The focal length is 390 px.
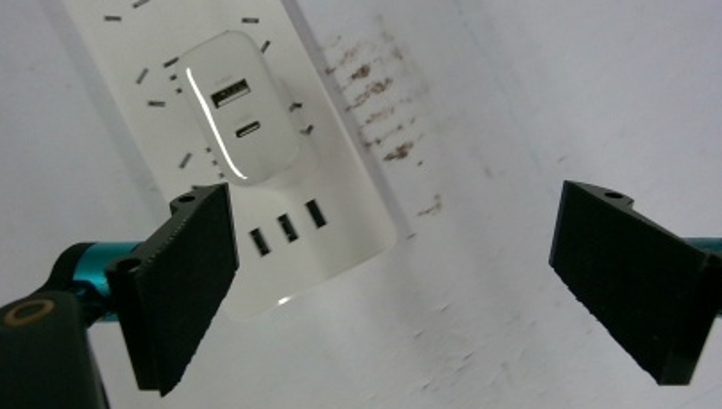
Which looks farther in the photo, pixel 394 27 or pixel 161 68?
pixel 394 27

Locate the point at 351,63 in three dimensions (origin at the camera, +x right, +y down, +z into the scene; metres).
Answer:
(-0.005, -0.073, 0.199)

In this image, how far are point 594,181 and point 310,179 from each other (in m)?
0.148

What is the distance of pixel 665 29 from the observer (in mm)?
202

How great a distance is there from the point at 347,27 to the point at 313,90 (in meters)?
0.051

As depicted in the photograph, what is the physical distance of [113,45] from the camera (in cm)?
16.8

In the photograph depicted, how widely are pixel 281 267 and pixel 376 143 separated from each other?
78 mm

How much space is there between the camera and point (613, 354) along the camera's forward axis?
0.679ft

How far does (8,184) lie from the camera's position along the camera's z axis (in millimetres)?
198

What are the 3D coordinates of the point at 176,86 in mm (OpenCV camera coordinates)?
(-82, -52, 170)

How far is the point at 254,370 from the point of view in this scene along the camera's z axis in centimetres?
20.3

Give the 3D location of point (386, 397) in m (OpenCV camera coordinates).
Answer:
(0.014, 0.102, 0.205)

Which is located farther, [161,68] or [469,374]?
[469,374]

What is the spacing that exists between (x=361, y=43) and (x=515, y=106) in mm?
86

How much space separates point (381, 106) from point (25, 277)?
0.676ft

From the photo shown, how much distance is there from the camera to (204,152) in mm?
171

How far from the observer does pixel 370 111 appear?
20.0 centimetres

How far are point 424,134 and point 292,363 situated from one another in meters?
0.138

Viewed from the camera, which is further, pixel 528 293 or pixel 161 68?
pixel 528 293

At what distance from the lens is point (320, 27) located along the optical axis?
0.198 m

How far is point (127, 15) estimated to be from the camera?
0.551 feet
